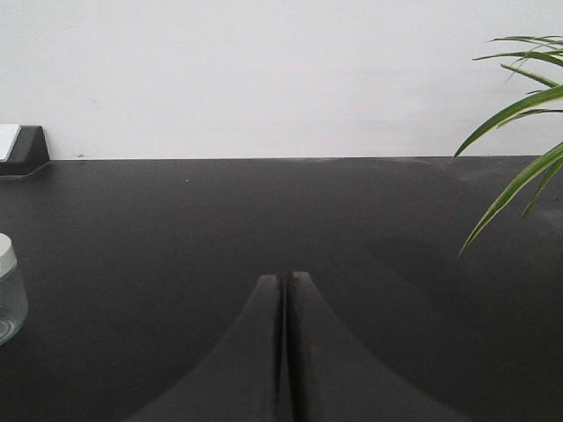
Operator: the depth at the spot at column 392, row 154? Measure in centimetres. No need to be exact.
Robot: The depth is 89 centimetres.
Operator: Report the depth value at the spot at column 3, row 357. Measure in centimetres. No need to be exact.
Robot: Looks like 36 centimetres.
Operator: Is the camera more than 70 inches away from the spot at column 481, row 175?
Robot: no
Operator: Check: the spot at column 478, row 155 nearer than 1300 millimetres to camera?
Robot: yes
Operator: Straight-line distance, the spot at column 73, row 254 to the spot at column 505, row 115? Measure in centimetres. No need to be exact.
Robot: I get 54 centimetres.
